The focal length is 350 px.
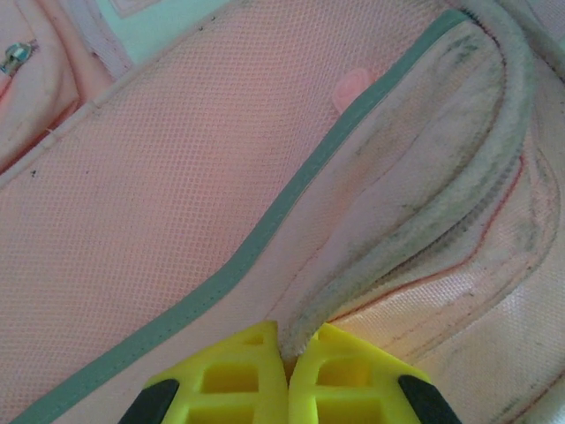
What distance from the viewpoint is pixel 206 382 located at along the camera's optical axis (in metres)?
0.065

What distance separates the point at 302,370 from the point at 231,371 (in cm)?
1.6

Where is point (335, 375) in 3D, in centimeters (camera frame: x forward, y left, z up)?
(7.2, -1.1, -3.4)

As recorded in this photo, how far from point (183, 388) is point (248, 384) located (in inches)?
0.59

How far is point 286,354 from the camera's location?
0.073 metres

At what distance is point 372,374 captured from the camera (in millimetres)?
65

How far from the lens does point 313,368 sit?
68 mm

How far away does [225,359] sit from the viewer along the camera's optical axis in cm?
7.2

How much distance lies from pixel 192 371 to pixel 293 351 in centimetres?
2.1

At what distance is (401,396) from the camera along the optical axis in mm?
58

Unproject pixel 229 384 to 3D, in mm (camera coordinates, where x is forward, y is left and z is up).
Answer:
(72, 11, -36)

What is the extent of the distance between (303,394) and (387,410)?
0.045 feet

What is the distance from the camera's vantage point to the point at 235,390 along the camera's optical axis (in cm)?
7.2

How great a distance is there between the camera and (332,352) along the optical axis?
0.238ft
